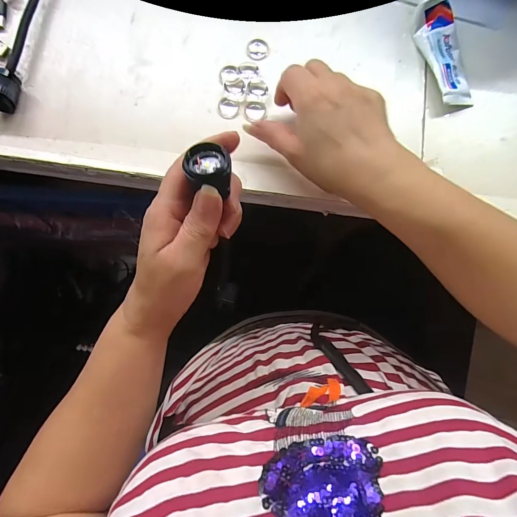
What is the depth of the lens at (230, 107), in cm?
30.5
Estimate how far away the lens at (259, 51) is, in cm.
31.6
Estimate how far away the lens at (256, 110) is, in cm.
30.6
